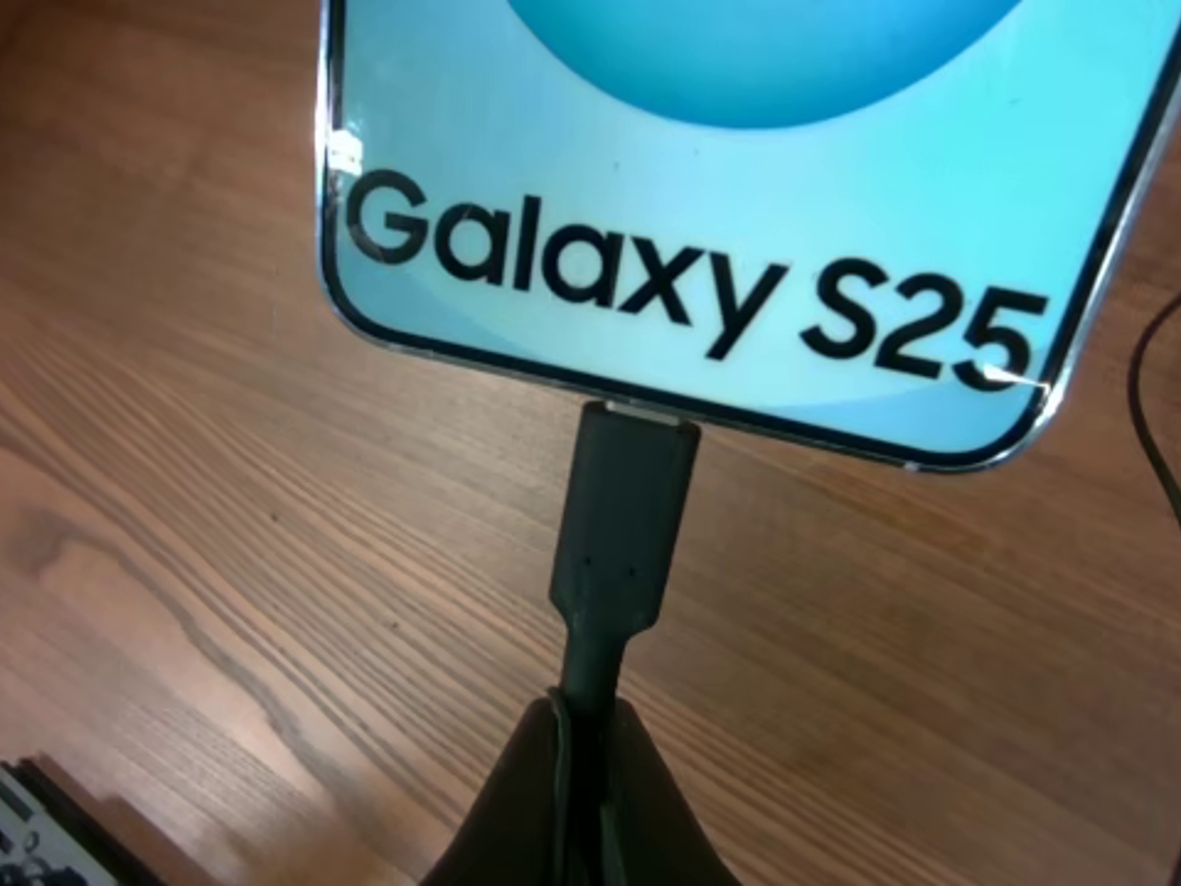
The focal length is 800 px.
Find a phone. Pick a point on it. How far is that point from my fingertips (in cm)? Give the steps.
Where the fingertips would meet: at (580, 734), depth ~ 9.5 cm
Phone: at (746, 212), depth ~ 6.9 cm
Forward = object depth - fingertip depth = 6.9 - 9.5 = -2.6 cm
Right of the fingertips ~ 1.4 cm
Down from the fingertips ~ -5.5 cm
Distance = sqrt(forward**2 + right**2 + down**2) = sqrt((-2.6)**2 + 1.4**2 + (-5.5)**2) = 6.2 cm
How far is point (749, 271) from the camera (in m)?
0.071
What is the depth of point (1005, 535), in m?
0.365
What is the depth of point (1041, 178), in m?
0.065
